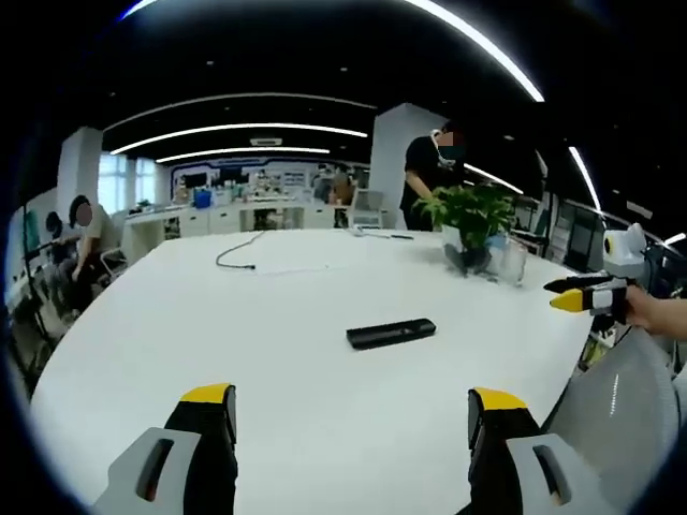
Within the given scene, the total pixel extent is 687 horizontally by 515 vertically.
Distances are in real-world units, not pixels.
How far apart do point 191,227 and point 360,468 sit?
2.795 meters

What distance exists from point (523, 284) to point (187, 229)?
9.690ft

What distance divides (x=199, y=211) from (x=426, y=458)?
9.274ft

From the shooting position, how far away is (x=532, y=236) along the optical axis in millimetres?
1362

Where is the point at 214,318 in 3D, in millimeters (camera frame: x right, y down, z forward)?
(-249, 70, 340)

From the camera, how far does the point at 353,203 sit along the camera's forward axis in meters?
2.769

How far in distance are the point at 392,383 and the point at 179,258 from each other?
76.8 centimetres

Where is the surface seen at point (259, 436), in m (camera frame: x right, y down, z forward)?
(-0.094, 0.154, 0.167)

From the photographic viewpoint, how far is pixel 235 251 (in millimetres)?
700

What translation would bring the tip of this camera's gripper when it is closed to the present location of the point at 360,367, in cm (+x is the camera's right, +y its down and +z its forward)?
(0.8, 6.7, 15.8)

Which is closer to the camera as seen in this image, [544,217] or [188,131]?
[544,217]

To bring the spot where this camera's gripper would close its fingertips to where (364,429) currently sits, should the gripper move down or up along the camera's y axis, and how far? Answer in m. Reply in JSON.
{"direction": "down", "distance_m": 0.103}

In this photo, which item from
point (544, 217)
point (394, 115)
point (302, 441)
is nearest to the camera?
point (302, 441)

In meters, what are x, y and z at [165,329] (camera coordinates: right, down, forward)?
(-0.323, 0.088, 0.278)

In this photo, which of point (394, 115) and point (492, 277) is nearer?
point (492, 277)

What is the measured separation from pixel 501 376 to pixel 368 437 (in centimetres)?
21.8

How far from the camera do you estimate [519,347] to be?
0.327 m

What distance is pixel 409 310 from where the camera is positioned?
1.430 feet

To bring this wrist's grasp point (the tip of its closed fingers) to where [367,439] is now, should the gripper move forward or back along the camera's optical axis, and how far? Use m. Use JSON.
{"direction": "forward", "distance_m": 0.058}

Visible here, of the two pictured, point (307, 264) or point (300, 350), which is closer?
point (300, 350)

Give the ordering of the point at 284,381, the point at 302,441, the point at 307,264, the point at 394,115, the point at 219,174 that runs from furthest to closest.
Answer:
the point at 219,174 → the point at 394,115 → the point at 307,264 → the point at 284,381 → the point at 302,441

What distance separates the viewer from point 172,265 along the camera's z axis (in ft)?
1.771

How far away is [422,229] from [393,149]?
2133 millimetres

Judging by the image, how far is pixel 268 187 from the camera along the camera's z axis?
168.08 inches

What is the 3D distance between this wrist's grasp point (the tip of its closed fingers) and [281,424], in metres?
0.137

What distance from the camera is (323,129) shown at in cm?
402.5

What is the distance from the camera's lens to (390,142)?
3.017 m
